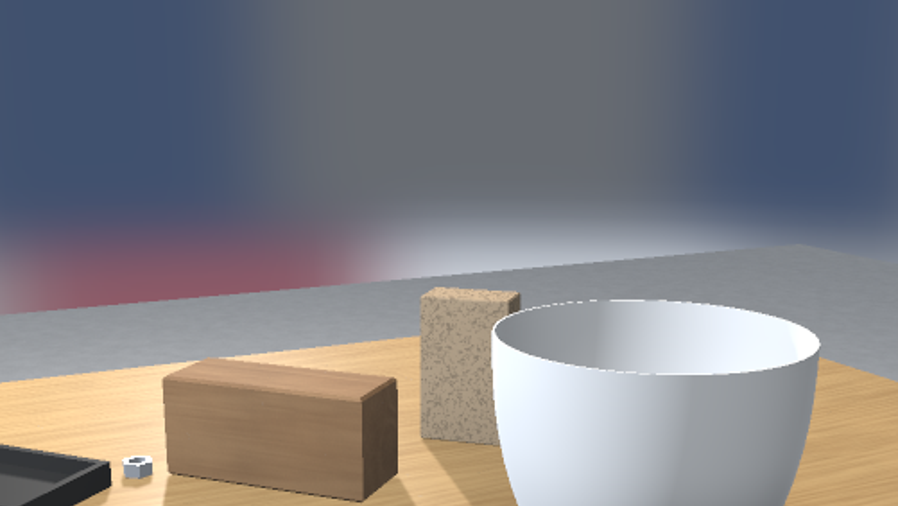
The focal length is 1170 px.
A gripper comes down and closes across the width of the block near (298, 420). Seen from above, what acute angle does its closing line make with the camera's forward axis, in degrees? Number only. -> 21
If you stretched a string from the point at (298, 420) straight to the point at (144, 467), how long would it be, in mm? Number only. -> 85
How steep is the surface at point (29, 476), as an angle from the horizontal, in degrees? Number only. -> 2
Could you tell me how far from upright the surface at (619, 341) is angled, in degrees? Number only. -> 3
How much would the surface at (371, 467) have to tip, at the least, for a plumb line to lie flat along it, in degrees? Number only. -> 0
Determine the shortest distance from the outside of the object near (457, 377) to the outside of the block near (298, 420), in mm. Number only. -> 55
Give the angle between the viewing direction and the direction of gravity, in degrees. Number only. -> 81
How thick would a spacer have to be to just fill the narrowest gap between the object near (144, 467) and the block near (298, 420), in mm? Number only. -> 7
